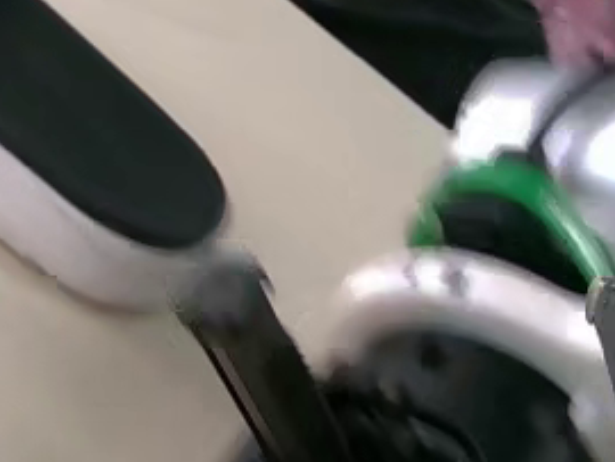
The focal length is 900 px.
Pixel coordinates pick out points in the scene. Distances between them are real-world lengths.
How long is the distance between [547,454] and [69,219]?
13.7 cm

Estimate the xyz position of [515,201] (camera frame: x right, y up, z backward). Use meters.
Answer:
(0.038, 0.005, -0.172)

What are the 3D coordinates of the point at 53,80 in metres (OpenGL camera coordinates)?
(-0.076, 0.045, -0.263)

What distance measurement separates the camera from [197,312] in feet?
0.47

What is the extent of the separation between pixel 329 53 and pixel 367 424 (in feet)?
1.35

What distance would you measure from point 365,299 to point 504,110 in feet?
0.18

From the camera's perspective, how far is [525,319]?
159mm

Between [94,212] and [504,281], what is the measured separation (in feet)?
0.38

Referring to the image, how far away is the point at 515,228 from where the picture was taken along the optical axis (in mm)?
174

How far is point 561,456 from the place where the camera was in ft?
0.50

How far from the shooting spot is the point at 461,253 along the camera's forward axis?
0.580ft

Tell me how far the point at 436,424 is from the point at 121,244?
0.371ft

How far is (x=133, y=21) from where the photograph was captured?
15.44 inches

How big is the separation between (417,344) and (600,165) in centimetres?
5.2

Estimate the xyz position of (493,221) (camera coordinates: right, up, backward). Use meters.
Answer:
(0.035, 0.002, -0.176)

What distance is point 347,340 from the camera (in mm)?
182

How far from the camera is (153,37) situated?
0.40 meters

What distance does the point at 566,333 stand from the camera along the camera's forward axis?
156mm
